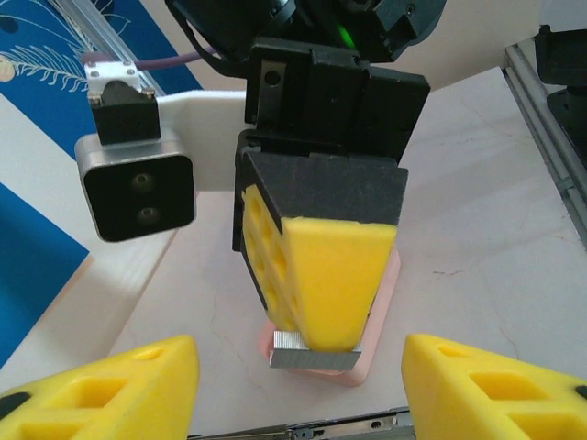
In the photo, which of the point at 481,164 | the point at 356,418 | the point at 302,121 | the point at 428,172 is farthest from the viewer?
the point at 428,172

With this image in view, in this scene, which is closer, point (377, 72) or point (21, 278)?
point (377, 72)

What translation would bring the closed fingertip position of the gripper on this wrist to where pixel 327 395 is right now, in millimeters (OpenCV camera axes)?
(33, 147, 277)

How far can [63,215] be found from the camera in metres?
0.645

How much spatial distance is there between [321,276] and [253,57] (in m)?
0.083

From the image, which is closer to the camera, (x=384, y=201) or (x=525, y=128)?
(x=384, y=201)

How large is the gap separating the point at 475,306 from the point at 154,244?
0.660 meters

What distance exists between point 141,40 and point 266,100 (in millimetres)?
816

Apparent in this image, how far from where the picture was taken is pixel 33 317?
56.8 cm

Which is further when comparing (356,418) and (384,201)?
(356,418)

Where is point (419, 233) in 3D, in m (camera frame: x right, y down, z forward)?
(0.160, 0.018, 0.460)

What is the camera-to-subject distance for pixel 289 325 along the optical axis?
0.380 feet

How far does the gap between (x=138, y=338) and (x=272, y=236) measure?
600 millimetres

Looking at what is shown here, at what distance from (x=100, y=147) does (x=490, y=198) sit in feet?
1.434

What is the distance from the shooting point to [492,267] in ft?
1.234

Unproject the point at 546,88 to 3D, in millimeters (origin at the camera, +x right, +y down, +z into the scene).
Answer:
(372, -193, 526)

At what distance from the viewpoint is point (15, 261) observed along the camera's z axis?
0.564m

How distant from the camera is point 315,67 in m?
0.127

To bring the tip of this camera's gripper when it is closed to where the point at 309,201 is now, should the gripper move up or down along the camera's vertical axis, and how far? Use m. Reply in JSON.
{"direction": "up", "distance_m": 0.040}

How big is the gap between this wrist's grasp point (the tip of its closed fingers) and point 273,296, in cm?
3.7

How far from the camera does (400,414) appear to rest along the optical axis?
0.295 meters

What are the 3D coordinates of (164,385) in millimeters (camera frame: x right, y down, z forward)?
(-26, 34, 73)

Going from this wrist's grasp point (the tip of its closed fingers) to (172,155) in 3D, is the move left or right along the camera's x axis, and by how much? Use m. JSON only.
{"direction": "left", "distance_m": 0.049}

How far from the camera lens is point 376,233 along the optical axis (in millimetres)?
105

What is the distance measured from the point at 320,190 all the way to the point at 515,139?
48.2 cm

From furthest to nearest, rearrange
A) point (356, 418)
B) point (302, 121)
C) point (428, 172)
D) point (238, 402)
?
point (428, 172), point (238, 402), point (356, 418), point (302, 121)

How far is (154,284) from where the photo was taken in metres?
0.721
